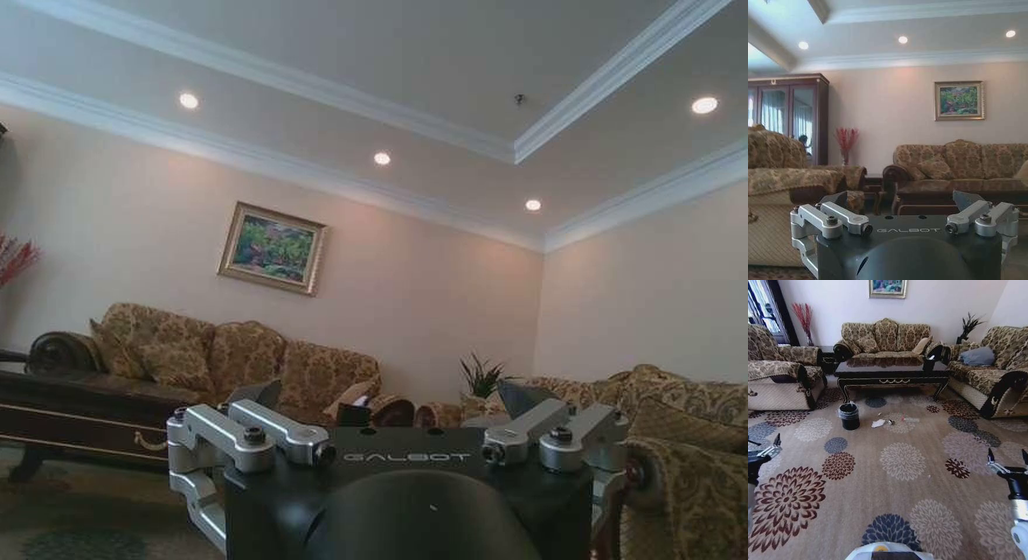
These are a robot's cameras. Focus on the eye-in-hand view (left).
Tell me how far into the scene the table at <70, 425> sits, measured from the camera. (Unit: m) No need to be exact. 1.5 metres
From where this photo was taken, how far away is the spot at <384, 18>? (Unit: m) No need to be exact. 2.5 metres
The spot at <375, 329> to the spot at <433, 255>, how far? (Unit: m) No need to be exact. 0.9 metres
